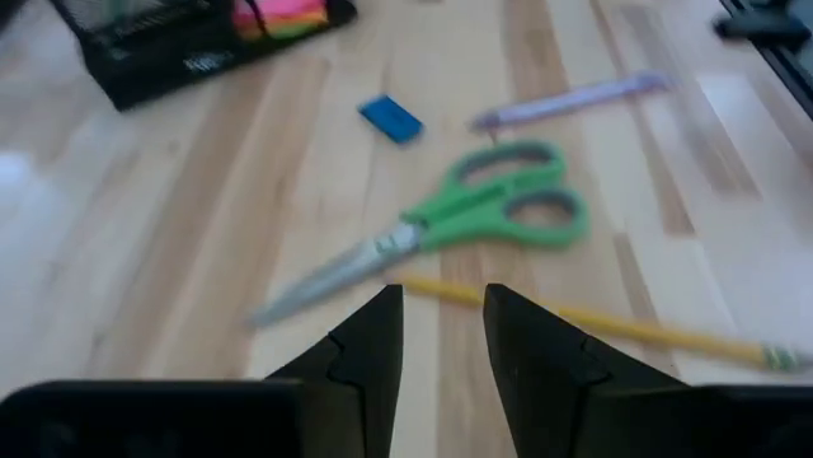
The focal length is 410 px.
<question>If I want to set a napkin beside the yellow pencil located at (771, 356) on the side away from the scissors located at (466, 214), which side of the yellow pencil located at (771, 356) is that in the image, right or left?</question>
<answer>Right.</answer>
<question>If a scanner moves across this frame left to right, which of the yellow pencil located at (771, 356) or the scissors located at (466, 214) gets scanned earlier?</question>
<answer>The scissors.</answer>
